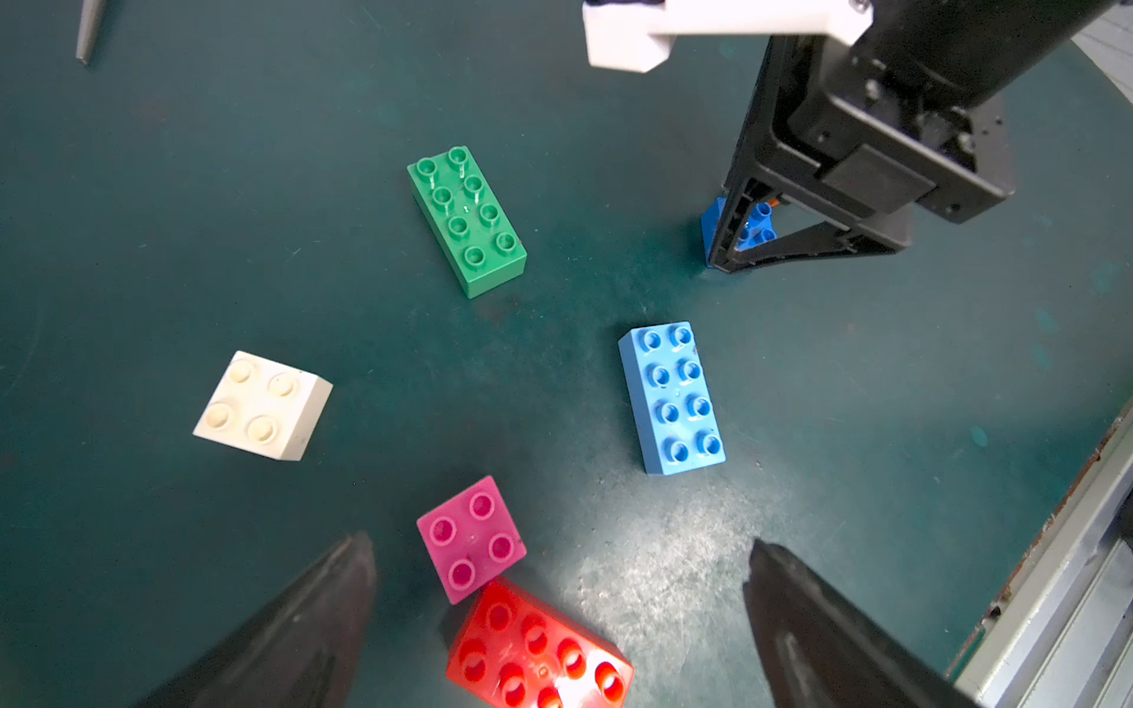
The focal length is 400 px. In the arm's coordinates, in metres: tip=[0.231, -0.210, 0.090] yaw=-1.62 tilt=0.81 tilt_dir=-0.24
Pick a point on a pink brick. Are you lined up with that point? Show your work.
Pink brick: pixel (470, 534)
Spot straight below the gripper: (526, 532)
Error right in the picture ≈ -0.023 m
Error up in the picture ≈ 0.002 m
Picture right, in the arm's axes = (cos(yaw), sin(yaw)) = (cos(-1.62), sin(-1.62)) = (-0.049, -0.999)
Picture up, in the arm's axes = (-sin(yaw), cos(yaw)) = (0.999, -0.049)
Move = error right * picture right + error up * picture up = -0.023 * (-0.049, -0.999) + 0.002 * (0.999, -0.049) = (0.003, 0.023) m
Target = tip + move = (0.231, -0.210) + (0.003, 0.023) = (0.234, -0.187) m
Distance to move = sqrt(0.003^2 + 0.023^2) = 0.023 m
Lined up (within 0.02 m)? 0.023 >= 0.02, so no
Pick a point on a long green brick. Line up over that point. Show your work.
Long green brick: pixel (462, 210)
Spot straight below the gripper: (526, 532)
Error right in the picture ≈ -0.036 m
Error up in the picture ≈ 0.134 m
Picture right, in the arm's axes = (cos(yaw), sin(yaw)) = (cos(-1.62), sin(-1.62)) = (-0.049, -0.999)
Picture up, in the arm's axes = (-sin(yaw), cos(yaw)) = (0.999, -0.049)
Move = error right * picture right + error up * picture up = -0.036 * (-0.049, -0.999) + 0.134 * (0.999, -0.049) = (0.136, 0.029) m
Target = tip + move = (0.231, -0.210) + (0.136, 0.029) = (0.367, -0.181) m
Distance to move = sqrt(0.136^2 + 0.029^2) = 0.139 m
Lined up to begin with (within 0.02 m)? 0.139 >= 0.02, so no
